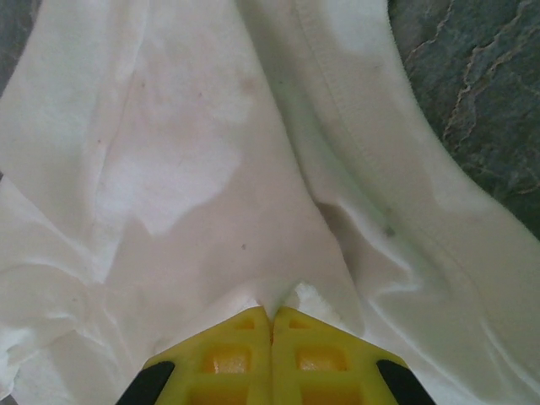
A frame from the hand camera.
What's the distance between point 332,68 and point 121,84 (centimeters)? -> About 8.7 cm
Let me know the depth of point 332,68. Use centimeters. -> About 9.5 cm
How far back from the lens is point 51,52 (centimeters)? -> About 13.9 cm
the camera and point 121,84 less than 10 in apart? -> Yes
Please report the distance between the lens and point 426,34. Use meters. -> About 0.084 m
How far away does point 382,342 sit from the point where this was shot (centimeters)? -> About 11.8 cm
